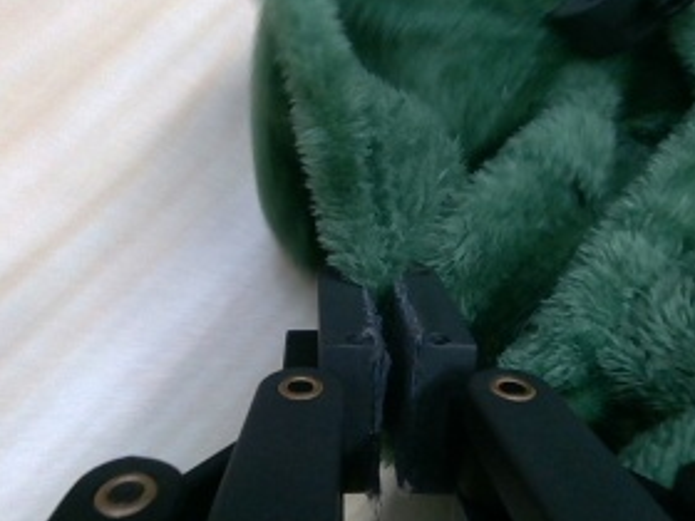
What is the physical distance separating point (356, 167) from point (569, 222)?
0.132ft

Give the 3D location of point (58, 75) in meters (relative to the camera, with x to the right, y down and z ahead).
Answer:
(-0.091, -0.058, 0.165)

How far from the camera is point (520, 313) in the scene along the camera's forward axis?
9.8cm

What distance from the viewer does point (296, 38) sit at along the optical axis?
0.096m

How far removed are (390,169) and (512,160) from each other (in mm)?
24

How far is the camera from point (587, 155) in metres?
0.101

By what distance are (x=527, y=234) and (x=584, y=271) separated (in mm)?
14

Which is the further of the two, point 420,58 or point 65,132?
point 65,132

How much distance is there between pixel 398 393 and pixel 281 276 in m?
0.070

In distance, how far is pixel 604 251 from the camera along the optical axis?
0.089 m

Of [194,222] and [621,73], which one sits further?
[194,222]

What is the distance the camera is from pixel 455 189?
0.101m

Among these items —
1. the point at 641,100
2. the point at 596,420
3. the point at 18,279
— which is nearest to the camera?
the point at 596,420

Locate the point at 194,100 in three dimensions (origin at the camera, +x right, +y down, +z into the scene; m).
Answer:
(-0.047, -0.049, 0.164)

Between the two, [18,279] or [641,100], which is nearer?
[641,100]

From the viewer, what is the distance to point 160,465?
0.060 m

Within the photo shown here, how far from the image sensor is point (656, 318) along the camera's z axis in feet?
0.277

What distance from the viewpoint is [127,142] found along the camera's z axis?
0.158m

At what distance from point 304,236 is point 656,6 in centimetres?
8.4

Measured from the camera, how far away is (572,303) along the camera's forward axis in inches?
3.41

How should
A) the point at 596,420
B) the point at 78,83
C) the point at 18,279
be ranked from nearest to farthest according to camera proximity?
the point at 596,420
the point at 18,279
the point at 78,83

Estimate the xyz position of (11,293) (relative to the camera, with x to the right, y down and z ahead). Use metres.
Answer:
(-0.090, 0.009, 0.140)

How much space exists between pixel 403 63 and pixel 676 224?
0.210 ft
